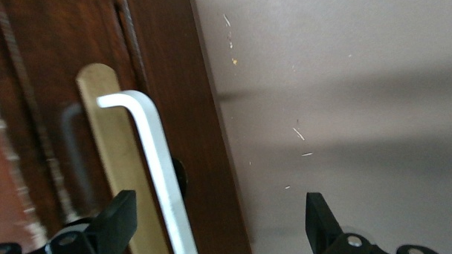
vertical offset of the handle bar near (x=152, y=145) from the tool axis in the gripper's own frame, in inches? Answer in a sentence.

The TCP, moving up or down in the tool frame to center on the handle bar near (x=152, y=145), needs to go 1 inch up.

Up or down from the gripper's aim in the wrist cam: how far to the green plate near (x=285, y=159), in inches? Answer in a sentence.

I can't see the green plate here.

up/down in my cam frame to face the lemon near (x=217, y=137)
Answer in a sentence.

I can't see the lemon here.

